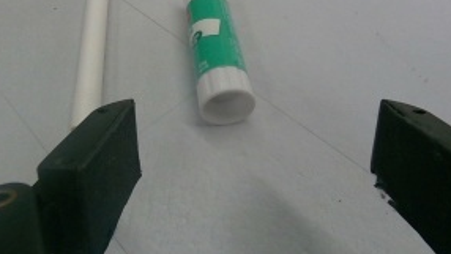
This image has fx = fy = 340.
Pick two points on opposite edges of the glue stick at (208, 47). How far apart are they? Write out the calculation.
Physical span ≈ 2.2 cm
Endpoints: (192, 50), (237, 44)
Span in pixels = sqrt((237 - 192)^2 + (50 - 44)^2) = 45 px
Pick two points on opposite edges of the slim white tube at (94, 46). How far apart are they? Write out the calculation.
Physical span ≈ 1.3 cm
Endpoints: (80, 45), (105, 48)
Span in pixels = sqrt((105 - 80)^2 + (48 - 45)^2) = 25 px
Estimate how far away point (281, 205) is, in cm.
13.7
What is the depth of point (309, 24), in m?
0.210
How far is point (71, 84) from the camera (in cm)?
17.9
